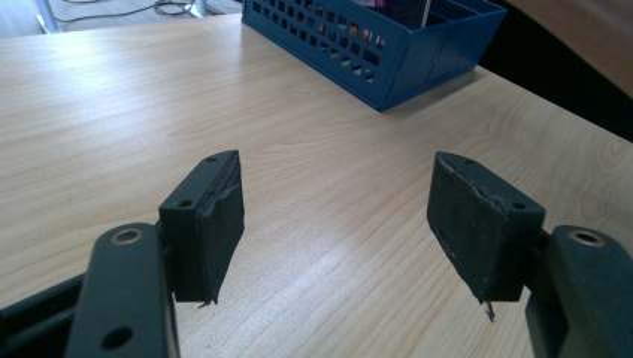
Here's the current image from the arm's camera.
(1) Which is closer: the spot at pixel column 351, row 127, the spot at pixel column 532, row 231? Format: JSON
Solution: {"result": "spot at pixel column 532, row 231"}
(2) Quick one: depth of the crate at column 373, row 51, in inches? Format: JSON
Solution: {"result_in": 12.9}
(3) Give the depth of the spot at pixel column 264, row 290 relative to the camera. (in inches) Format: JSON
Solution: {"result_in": 7.4}
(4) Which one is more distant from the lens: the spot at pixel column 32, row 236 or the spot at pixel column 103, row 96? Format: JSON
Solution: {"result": "spot at pixel column 103, row 96"}
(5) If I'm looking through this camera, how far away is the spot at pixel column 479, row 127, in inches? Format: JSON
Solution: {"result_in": 14.7}
